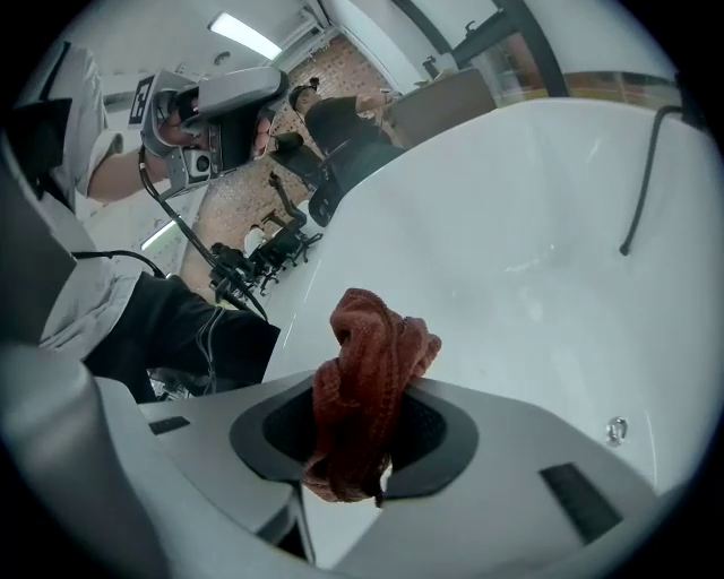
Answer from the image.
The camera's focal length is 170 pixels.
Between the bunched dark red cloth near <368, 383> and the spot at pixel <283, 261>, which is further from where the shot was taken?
The spot at pixel <283, 261>.
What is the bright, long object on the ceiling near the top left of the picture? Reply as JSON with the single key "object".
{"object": "ceiling light"}
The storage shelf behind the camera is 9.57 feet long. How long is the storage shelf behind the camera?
9.57 feet
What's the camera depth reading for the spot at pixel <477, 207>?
413 millimeters.
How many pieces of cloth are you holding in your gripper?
One
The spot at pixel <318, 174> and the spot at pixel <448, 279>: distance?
1037 millimeters.
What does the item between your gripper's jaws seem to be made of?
Knitted or woven fabric
